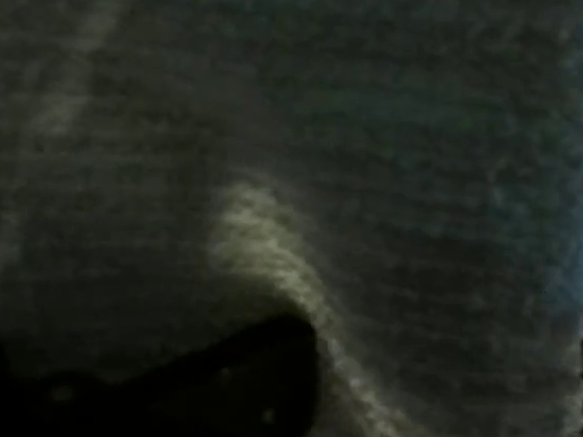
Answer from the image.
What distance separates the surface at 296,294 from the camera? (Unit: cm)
12.8 cm

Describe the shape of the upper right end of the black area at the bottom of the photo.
A rounded corner

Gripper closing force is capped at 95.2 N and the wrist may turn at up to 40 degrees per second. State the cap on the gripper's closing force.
The gripper's closing force is capped at 95.2 N.

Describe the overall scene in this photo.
The view is dim and blurry, filled mostly by a dark greyish surface with faint horizontal lines that looks like fabric. A paler streak runs down from the middle toward the bottom, and a very dark shape sits in the lower left.

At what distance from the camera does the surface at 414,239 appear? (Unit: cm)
11.9 cm

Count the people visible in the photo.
There are no people visible in the photo.

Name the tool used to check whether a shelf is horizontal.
A spirit level

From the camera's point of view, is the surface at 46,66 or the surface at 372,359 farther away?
the surface at 372,359

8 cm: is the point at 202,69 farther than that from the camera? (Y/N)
Y

